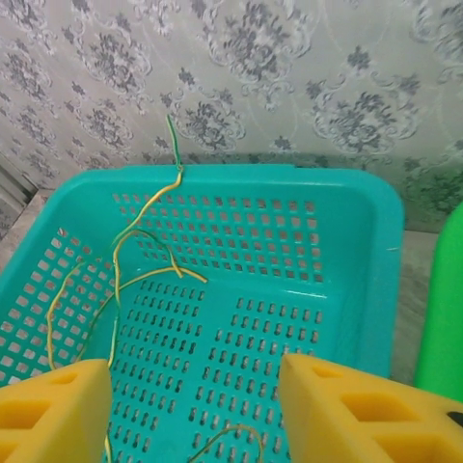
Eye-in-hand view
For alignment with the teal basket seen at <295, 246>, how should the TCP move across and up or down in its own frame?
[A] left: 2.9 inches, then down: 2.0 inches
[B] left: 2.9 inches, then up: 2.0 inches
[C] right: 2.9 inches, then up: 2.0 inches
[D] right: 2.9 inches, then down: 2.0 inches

D

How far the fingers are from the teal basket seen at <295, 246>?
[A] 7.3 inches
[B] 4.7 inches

A

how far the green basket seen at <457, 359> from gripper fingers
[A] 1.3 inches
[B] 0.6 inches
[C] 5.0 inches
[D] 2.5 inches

C

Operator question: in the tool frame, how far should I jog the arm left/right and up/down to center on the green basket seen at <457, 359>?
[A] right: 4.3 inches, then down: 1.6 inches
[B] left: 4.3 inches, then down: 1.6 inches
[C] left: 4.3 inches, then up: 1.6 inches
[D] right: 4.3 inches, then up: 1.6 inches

A

